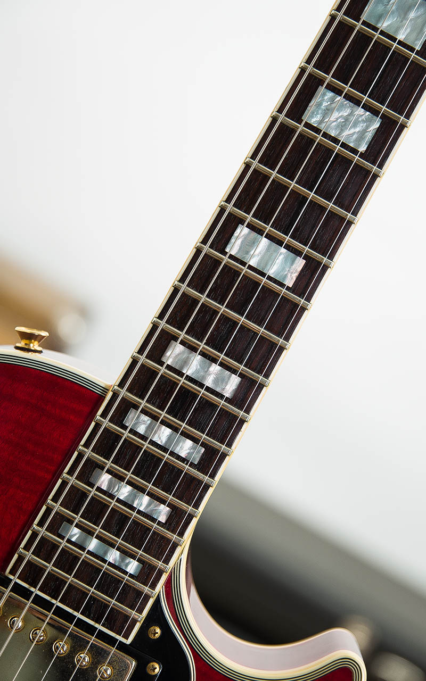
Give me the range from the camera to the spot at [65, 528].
28.2 cm
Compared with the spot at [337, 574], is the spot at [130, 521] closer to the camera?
yes
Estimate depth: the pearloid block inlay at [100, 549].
28.2 cm
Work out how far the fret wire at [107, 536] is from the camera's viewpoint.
28.2 cm
